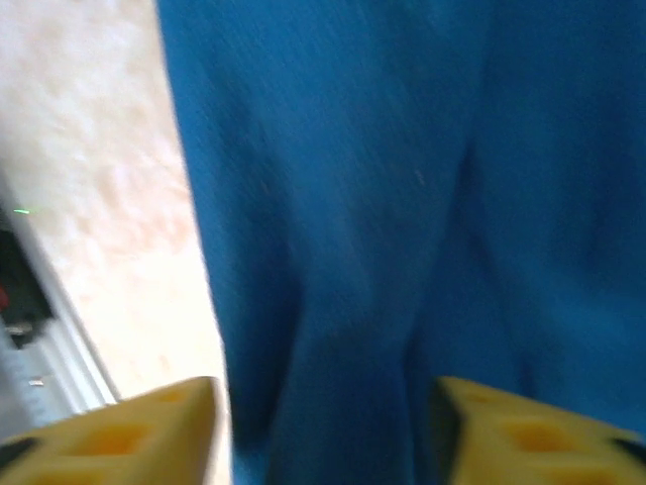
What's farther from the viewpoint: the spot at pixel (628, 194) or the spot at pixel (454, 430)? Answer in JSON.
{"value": "spot at pixel (628, 194)"}
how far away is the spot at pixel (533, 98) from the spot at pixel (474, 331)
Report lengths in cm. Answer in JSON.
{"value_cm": 7.1}
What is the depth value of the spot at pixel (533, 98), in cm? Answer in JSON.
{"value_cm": 11.2}
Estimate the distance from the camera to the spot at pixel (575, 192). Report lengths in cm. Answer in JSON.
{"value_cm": 11.2}
